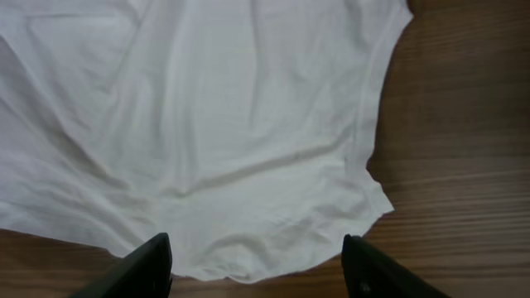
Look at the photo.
(1) Is the white cloth @ (188, 107) sitting left or right of the fingertips?
Solution: left
(2) tcp to the white cloth @ (188, 107) along the approach axis, how far
(Unit: centimeters) Roughly is fine. Leave out the unit.
Solution: 22
